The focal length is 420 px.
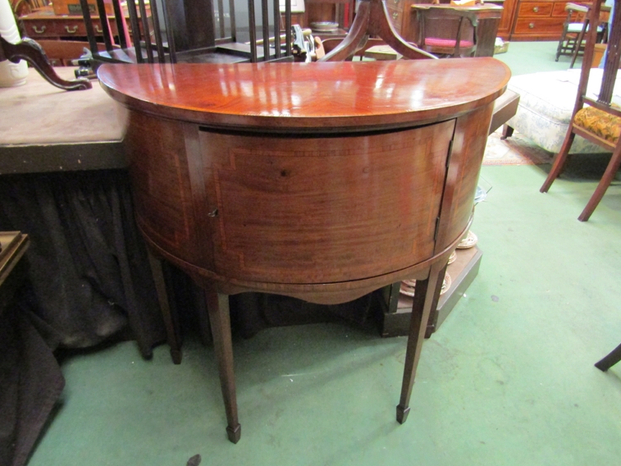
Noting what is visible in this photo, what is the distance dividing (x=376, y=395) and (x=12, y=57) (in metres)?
1.41

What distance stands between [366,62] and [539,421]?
1038 mm

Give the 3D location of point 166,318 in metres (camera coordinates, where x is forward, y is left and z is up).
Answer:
(1.22, 0.42, -0.25)

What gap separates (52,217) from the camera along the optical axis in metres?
1.08

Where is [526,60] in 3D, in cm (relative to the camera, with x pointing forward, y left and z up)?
(522, -266, 213)

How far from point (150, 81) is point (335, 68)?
0.40 meters

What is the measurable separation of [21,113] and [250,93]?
0.78 meters

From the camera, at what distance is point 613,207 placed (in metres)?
2.15

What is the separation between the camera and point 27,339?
111cm

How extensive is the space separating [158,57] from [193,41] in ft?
0.44

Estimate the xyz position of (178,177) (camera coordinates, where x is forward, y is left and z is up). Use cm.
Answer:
(72, 23, 9)

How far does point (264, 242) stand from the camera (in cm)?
72

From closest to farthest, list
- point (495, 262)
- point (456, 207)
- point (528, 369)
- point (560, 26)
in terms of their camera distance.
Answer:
point (456, 207) < point (528, 369) < point (495, 262) < point (560, 26)

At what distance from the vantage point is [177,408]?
3.84 feet

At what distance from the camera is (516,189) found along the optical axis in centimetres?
235

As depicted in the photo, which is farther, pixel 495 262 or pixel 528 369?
pixel 495 262

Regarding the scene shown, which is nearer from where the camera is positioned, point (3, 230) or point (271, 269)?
point (271, 269)

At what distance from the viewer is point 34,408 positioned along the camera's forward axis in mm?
1079

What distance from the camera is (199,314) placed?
130 cm

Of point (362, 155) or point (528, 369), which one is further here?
point (528, 369)

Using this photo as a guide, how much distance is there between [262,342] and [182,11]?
3.27ft

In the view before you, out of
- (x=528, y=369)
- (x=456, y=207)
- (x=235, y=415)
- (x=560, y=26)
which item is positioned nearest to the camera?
(x=456, y=207)

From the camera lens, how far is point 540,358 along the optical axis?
4.35 feet
